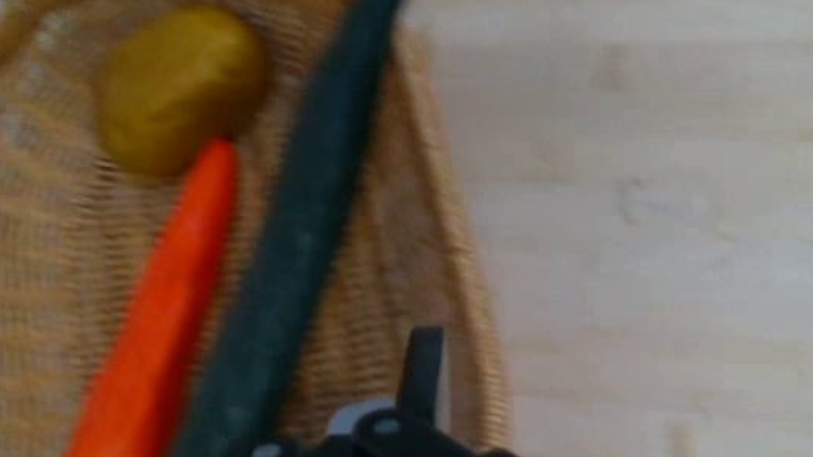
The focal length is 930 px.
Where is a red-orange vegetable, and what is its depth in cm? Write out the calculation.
Position in the image: (152, 329)
Opposite edges: (129, 311), (201, 339)
Size in the image = √((201 − 129)² + (339 − 311)²) = 77 px
True size ≈ 3.4 cm
Depth = focal length × true size / size in the image = 930 × 3.4 / 77 = 41.1 cm
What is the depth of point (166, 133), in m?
0.439
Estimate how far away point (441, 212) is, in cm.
36.2
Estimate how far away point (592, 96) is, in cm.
44.7
